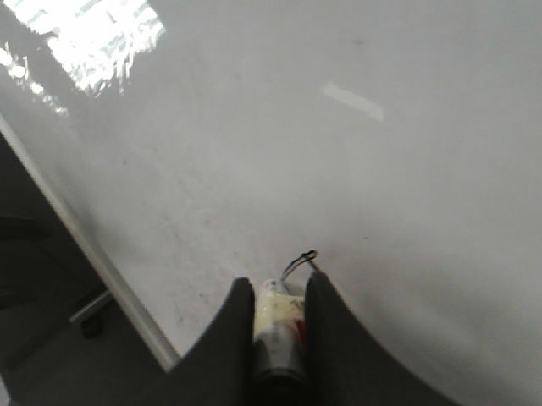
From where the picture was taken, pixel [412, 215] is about 7.1 inches away.
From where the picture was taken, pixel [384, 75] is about 7.3 inches away.
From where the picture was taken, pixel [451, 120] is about 6.6 inches away.
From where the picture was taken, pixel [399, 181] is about 7.2 inches away.
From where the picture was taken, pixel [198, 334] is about 11.5 inches away.
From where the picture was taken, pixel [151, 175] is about 12.6 inches away.
